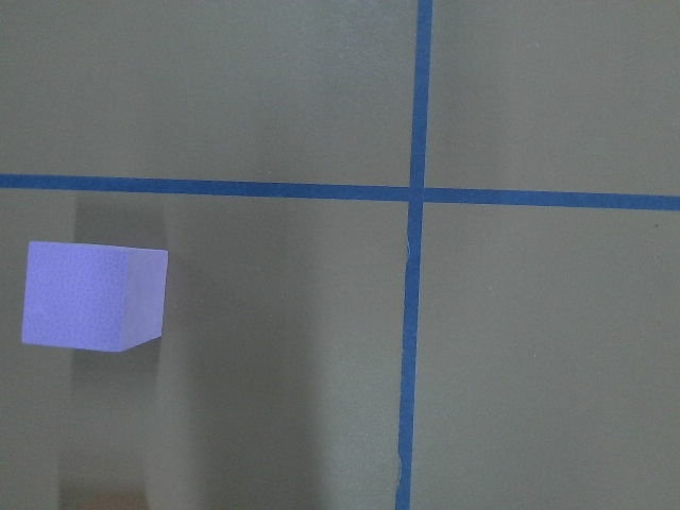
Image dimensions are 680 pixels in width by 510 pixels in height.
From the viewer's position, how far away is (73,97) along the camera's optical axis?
1.137 feet

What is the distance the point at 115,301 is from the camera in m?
0.286

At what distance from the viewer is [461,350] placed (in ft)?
1.117

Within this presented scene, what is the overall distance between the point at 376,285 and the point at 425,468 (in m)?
0.132

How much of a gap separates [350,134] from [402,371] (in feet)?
0.555

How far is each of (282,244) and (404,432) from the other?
15.7 cm

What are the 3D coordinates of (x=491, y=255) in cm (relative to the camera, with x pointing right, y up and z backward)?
(10.4, -0.2, -33.9)

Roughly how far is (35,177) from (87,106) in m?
0.063

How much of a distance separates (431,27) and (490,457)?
0.301 metres

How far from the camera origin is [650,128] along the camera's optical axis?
33.3 cm

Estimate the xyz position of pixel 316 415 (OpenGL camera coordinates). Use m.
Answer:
(-0.017, -0.114, -0.345)

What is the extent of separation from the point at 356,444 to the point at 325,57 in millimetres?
271

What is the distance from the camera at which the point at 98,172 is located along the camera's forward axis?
0.347 metres

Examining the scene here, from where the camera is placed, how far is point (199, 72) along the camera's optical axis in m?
0.343

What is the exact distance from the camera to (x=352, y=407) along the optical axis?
34.4 centimetres

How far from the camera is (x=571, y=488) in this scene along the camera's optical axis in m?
0.339

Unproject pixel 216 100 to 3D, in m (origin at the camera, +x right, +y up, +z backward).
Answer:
(-0.087, 0.107, -0.343)

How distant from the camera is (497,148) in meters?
0.337
